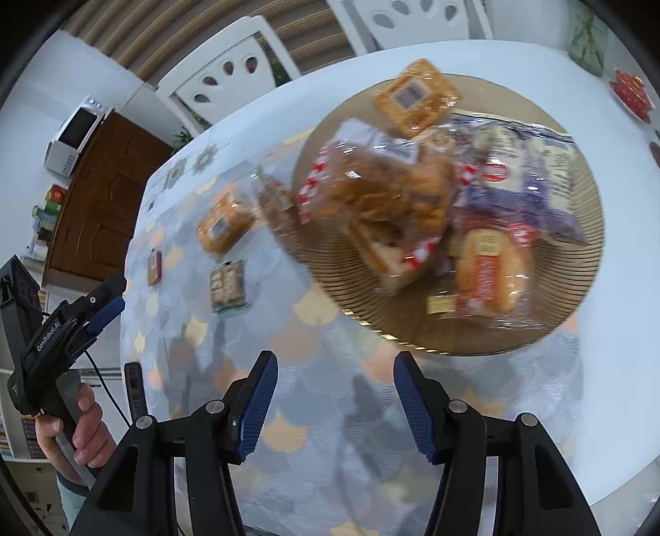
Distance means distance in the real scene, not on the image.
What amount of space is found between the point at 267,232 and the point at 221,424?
26.1cm

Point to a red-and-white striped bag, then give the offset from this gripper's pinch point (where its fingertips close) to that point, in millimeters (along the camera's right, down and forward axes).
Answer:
(384, 198), offset (32, -96, 22)

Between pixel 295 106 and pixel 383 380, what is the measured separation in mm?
438

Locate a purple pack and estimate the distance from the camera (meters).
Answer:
(532,165), 0.113 meters

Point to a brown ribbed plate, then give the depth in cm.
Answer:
(454, 346), 14.2 cm

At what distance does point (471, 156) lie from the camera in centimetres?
14.8

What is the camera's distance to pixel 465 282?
0.493ft

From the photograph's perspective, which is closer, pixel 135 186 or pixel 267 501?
pixel 267 501

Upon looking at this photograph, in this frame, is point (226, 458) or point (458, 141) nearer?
point (226, 458)

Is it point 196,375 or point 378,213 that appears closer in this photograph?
point 378,213

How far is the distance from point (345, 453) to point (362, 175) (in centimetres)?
24.3

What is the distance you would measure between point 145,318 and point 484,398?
1.739 feet

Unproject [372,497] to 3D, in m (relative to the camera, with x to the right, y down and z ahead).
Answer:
(0.041, 0.210, 0.193)

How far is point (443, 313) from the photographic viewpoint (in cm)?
18.2

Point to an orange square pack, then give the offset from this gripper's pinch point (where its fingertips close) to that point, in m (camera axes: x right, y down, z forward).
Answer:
(417, 97), offset (0.077, -0.215, 0.043)

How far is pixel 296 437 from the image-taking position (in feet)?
0.778

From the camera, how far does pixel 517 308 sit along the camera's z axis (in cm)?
13.5

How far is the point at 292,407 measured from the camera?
0.805 feet

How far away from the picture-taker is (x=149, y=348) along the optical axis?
0.366 meters

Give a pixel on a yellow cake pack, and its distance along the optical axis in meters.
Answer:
(491, 268), 0.136 meters

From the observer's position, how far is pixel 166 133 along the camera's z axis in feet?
4.365

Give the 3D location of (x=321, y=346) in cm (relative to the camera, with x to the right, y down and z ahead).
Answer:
(-1.0, 5.4, 24.6)
